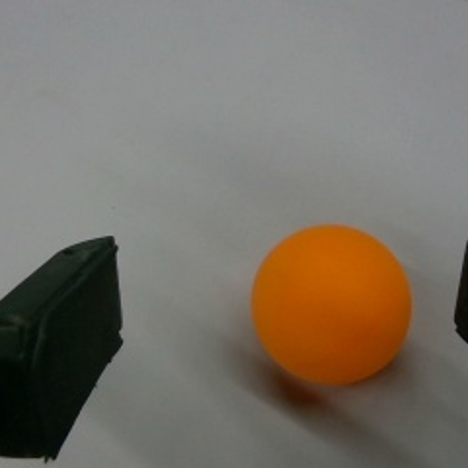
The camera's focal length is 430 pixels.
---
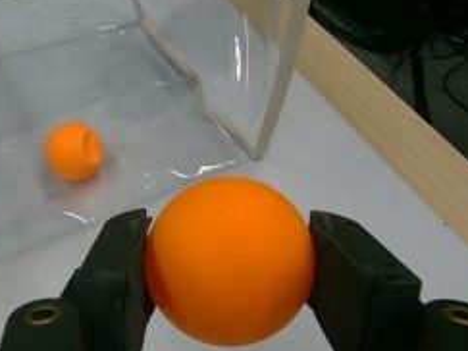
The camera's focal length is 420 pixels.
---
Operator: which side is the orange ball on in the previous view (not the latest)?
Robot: Right
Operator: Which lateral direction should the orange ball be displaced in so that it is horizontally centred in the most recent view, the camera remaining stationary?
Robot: Right
